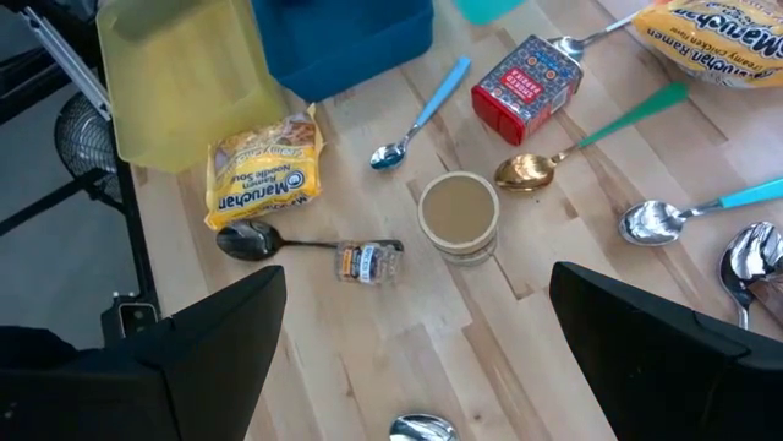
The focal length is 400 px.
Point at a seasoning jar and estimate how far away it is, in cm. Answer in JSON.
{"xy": [368, 259], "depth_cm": 36.9}
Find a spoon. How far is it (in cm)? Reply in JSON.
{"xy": [387, 158], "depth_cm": 41.5}
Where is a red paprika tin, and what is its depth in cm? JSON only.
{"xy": [529, 86], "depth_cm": 36.7}
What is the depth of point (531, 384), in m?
0.34
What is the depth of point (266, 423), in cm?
39.2
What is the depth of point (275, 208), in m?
0.42
